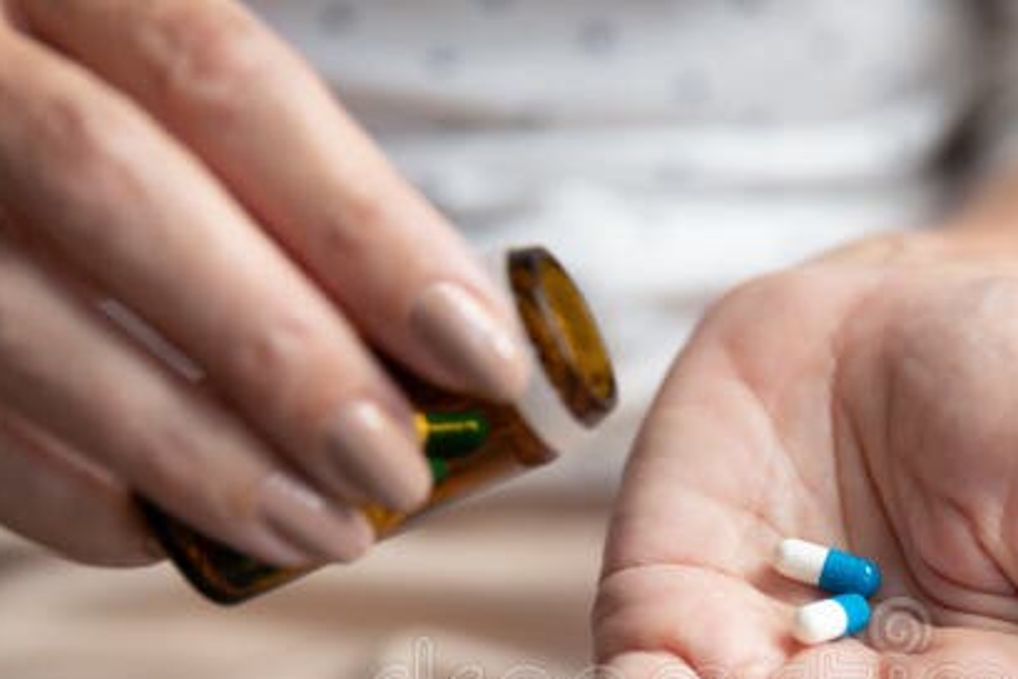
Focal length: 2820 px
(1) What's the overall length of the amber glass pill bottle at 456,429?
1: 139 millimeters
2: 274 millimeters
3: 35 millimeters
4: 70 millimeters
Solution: 4: 70 millimeters
